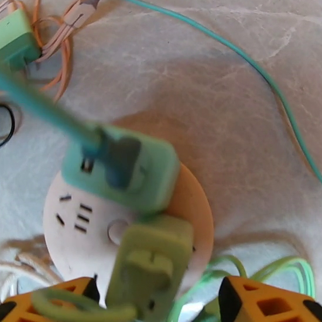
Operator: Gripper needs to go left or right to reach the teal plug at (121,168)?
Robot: Should be left.
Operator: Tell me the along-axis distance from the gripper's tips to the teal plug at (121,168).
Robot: Roughly 1.3 cm.
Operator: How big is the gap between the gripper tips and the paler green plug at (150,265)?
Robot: 1.8 cm in a straight line.
